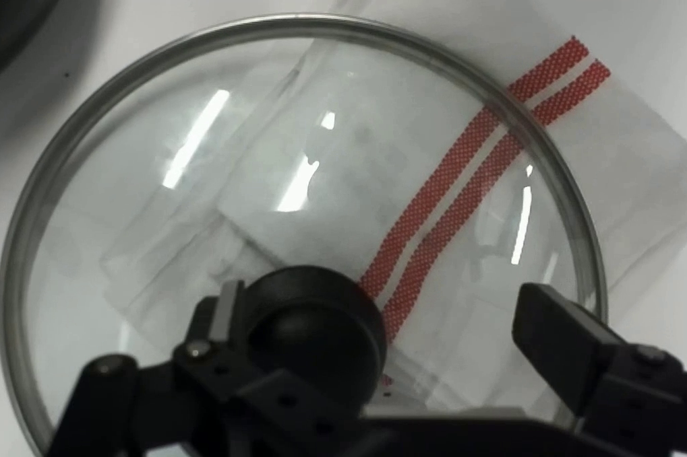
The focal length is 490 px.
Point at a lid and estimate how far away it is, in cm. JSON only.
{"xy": [253, 159], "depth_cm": 18.4}
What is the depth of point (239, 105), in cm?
20.9
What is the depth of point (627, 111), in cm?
19.2
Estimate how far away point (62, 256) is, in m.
0.212
